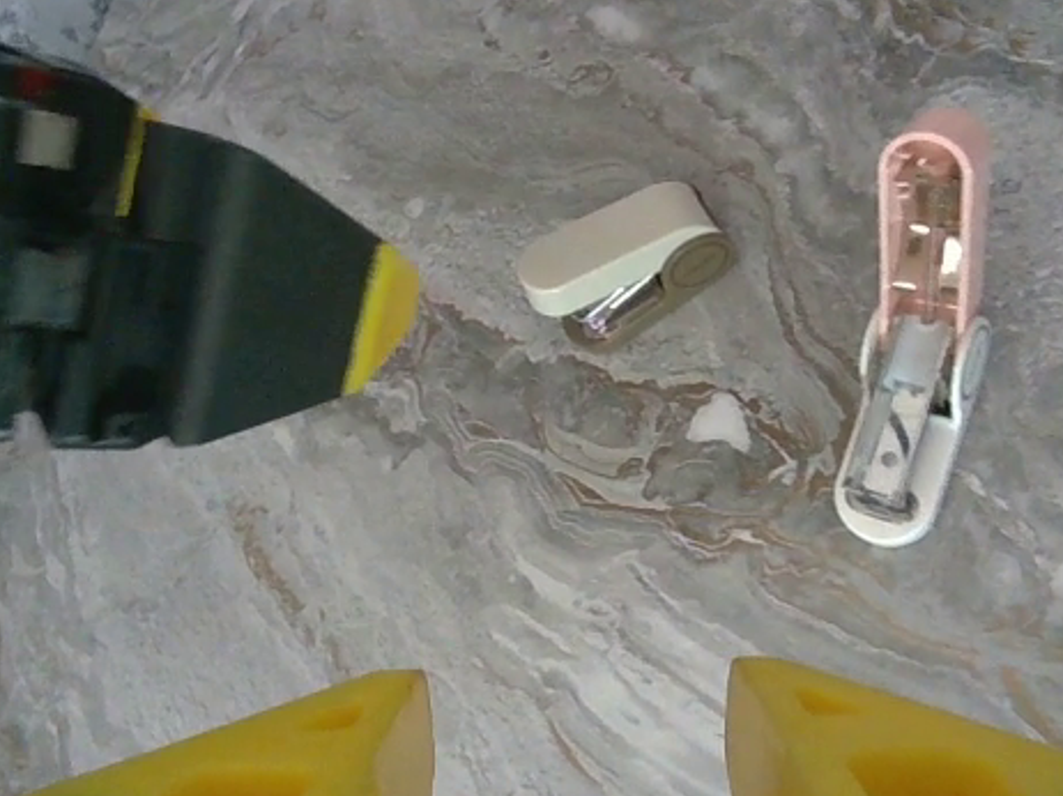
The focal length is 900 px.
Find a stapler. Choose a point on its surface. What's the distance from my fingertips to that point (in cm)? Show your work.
Where the fingertips would meet: at (579, 707), depth ≈ 9.3 cm
Stapler: at (926, 343), depth ≈ 23.9 cm
Ahead = object depth − fingertip depth = 23.9 − 9.3 = 14.6 cm
Right of the fingertips ≈ 9.4 cm
Down from the fingertips ≈ -4.2 cm
Distance = √(ahead² + right² + down²) = √(14.6² + 9.4² + (-4.2)²) = 17.9 cm
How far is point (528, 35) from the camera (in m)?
0.391
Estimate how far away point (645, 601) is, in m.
0.281
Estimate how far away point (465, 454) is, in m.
0.336
